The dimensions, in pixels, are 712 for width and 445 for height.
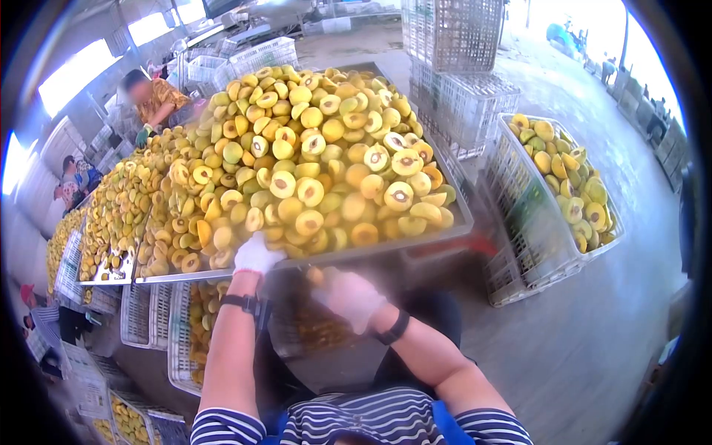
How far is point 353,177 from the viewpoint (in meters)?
0.587

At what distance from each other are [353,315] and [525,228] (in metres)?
0.590

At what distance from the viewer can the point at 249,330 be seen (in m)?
0.359

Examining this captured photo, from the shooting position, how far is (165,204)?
733 mm

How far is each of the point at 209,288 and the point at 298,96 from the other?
80.2 centimetres

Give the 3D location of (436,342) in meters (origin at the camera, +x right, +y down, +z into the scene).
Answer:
(0.143, 0.199, 0.313)

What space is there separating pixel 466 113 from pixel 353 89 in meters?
0.480

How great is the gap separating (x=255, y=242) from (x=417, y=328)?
0.388m

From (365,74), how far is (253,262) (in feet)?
3.124

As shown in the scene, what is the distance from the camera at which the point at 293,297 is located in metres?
0.834

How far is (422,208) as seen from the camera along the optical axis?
48.7cm

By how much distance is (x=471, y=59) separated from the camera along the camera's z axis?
2.209 ft

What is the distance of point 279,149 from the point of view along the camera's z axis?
622 mm

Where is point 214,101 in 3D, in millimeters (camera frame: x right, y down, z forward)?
(-483, -428, 629)

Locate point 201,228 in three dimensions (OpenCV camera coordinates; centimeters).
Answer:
(-40.6, 2.2, 53.2)

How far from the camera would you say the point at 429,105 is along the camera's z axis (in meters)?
1.022

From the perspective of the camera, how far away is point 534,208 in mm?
497

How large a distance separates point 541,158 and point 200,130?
3.650 feet
